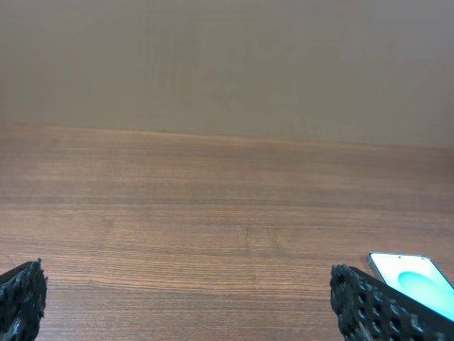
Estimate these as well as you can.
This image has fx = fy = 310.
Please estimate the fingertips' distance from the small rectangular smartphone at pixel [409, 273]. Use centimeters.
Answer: Something like 33.5 cm.
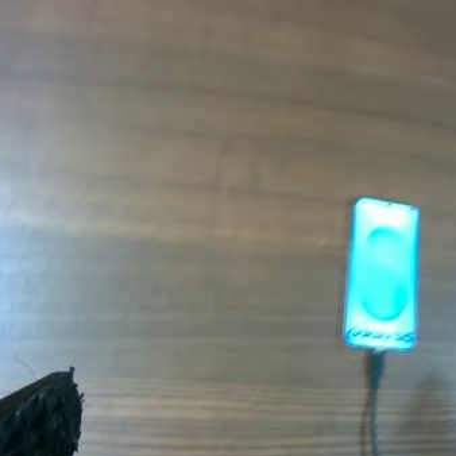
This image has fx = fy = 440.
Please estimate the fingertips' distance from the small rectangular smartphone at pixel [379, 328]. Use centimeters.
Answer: Something like 34.0 cm.
